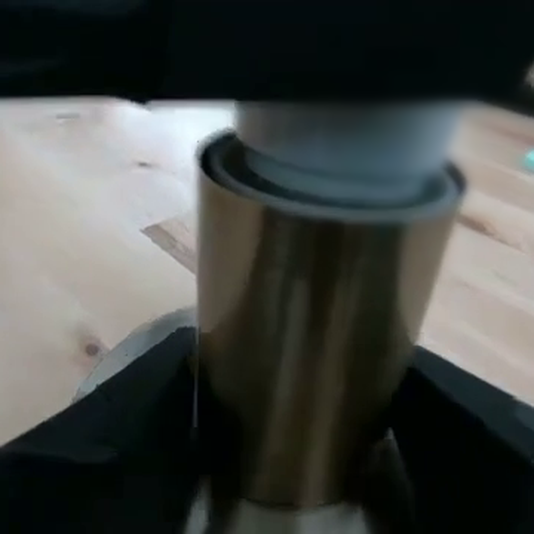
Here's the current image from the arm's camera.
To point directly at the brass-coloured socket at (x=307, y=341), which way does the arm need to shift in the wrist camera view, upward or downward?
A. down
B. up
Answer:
B.
